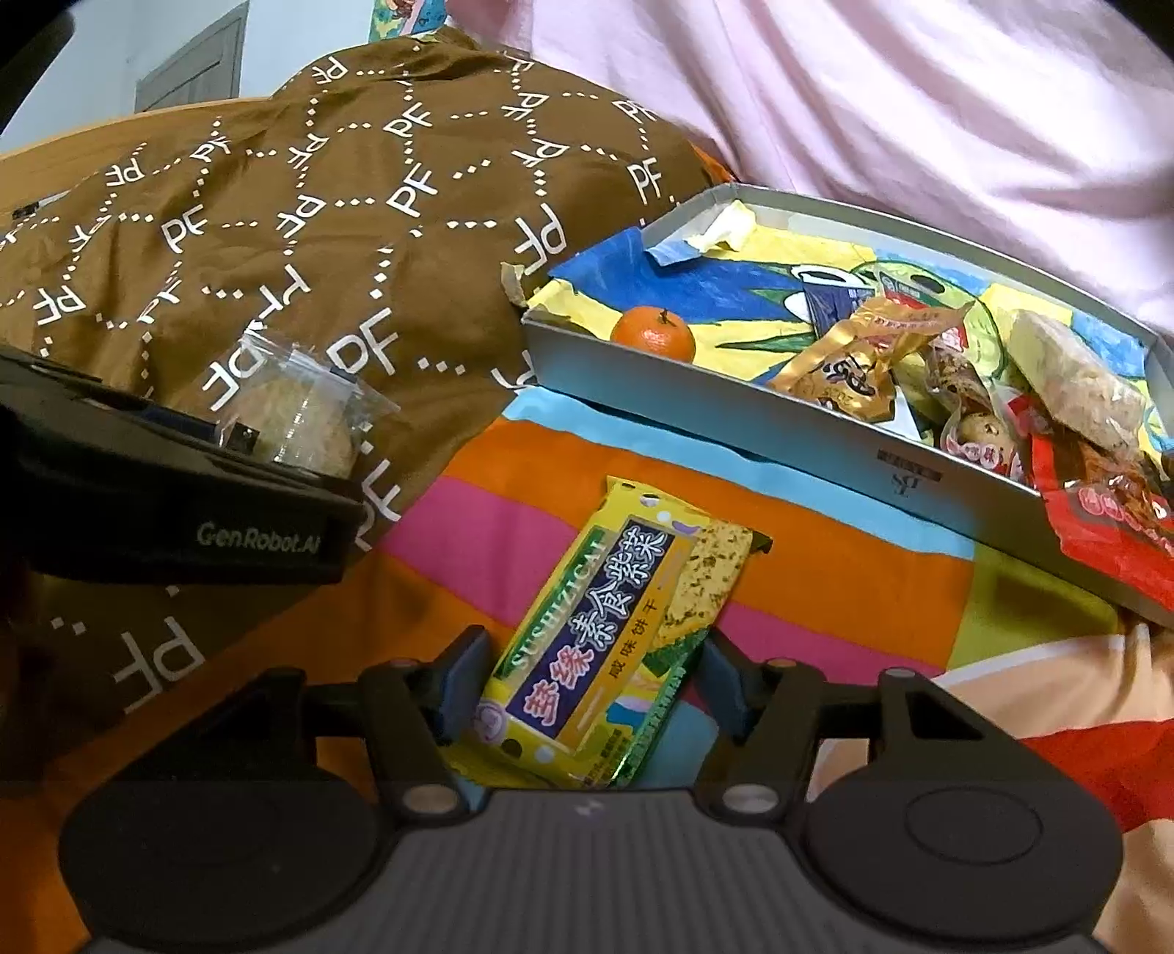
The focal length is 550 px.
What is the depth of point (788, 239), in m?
0.338
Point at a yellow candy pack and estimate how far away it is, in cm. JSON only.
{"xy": [585, 684], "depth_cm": 13.9}
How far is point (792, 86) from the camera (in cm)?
32.9
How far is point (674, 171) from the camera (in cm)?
30.0
